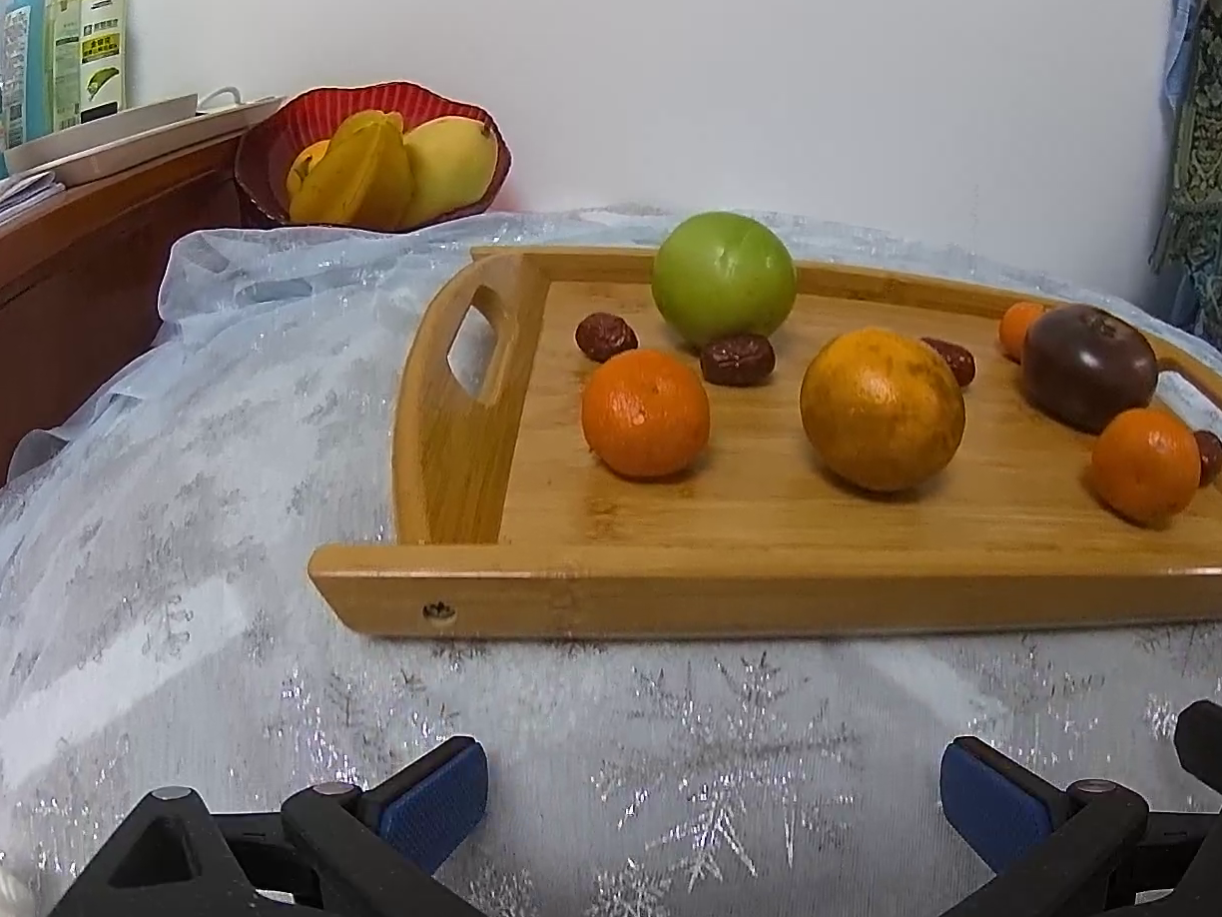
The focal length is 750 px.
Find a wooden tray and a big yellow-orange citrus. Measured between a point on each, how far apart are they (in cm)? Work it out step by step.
Wooden tray: pixel (823, 587), depth ≈ 18.5 cm
Big yellow-orange citrus: pixel (883, 410), depth ≈ 21.4 cm
Offset in the image plane ≈ 5.6 cm
Depth offset = 21.4 - 18.5 = 2.9 cm
Straight-line distance = sqrt(offset in the image plane^2 + depth offset^2) = sqrt(5.6^2 + 2.9^2) = 6.3 cm
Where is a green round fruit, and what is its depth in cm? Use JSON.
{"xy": [723, 278], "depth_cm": 27.9}
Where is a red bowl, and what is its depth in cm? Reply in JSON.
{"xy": [264, 148], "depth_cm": 43.5}
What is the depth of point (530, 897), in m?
0.141
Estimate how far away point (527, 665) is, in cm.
18.5
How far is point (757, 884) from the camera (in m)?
0.150
